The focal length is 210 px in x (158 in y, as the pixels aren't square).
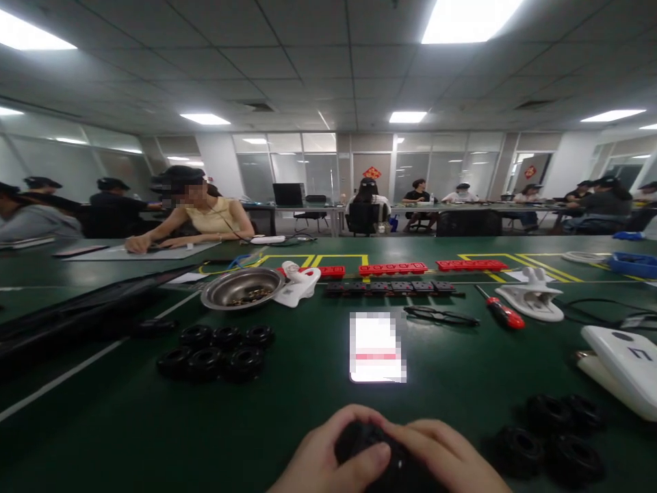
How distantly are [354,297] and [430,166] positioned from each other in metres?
5.938

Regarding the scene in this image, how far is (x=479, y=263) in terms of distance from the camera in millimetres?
573

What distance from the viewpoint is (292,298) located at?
1.614 ft

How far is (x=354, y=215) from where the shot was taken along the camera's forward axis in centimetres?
260.4

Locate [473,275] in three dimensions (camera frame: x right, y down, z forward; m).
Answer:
(0.469, 0.123, 0.623)

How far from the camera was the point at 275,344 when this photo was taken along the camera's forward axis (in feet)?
1.196

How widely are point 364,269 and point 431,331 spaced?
27.3 cm

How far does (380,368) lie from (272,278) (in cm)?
36.4

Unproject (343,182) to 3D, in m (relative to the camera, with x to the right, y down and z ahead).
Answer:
(0.383, -2.031, 5.161)

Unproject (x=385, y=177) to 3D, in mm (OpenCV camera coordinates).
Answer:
(1443, -2259, 5187)

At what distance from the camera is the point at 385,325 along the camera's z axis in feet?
1.238

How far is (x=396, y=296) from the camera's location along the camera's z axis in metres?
0.489

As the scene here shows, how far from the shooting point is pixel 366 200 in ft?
7.741

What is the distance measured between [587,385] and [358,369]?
29.8cm

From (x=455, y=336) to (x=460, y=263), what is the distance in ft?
1.048

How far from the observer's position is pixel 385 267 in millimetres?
588

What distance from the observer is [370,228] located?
2.661m
